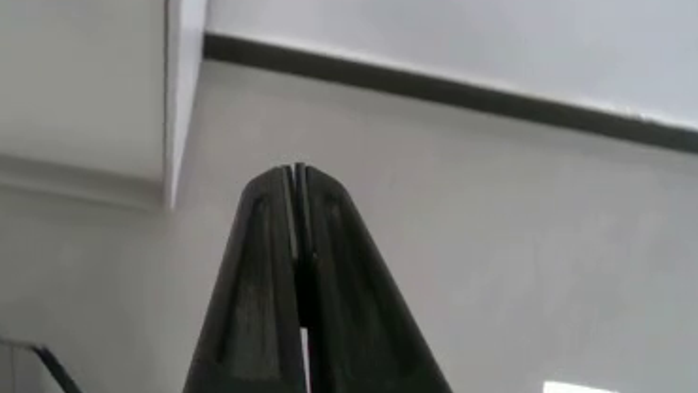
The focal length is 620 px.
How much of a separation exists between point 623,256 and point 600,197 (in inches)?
4.23

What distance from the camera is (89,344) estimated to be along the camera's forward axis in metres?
0.919

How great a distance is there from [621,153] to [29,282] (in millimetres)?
1039

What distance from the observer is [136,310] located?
94.7 cm

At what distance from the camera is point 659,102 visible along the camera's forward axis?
1195 mm

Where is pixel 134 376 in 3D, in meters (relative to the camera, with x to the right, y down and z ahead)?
(-0.338, 0.285, 0.927)

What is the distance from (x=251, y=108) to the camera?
1.048 metres

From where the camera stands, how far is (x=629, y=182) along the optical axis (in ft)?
3.858

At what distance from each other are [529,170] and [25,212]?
85.9 cm

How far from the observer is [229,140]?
1.032 m

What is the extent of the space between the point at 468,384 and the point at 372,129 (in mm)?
452

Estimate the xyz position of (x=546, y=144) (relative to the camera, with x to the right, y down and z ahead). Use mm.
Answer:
(339, -90, 1155)

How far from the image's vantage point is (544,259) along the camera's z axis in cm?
111.5

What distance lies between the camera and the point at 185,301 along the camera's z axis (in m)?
0.968

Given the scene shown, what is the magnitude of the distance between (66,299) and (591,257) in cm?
88.5

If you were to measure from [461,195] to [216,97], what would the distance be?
1.484 feet

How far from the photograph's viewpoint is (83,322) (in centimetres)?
92.4

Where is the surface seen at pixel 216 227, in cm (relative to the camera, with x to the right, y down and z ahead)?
(-22.1, 5.1, 100.2)
